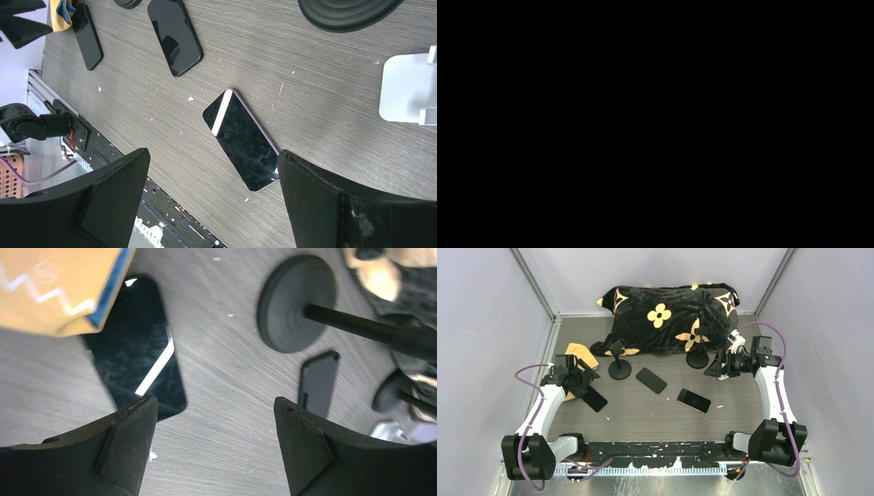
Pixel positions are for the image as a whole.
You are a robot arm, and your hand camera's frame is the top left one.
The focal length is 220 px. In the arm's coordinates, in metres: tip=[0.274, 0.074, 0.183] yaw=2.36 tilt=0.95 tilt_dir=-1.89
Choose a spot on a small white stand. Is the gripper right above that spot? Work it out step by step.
Small white stand: pixel (407, 93)
Spot straight below the gripper: (282, 133)
Error right in the picture ≈ 0.126 m
Error up in the picture ≈ 0.046 m
Picture right, in the arm's axes = (cos(yaw), sin(yaw)) = (cos(2.36), sin(2.36)) = (-0.710, 0.704)
Picture up, in the arm's axes = (-sin(yaw), cos(yaw)) = (-0.704, -0.710)
Move = error right × picture right + error up × picture up = 0.126 × (-0.710, 0.704) + 0.046 × (-0.704, -0.710) = (-0.122, 0.056) m
New position = tip + move = (0.274, 0.074) + (-0.122, 0.056) = (0.152, 0.130) m
Distance to move = √((-0.122)² + 0.056²) = 0.134 m
Lined up (within 0.02 m)? 0.134 ≥ 0.02, so no
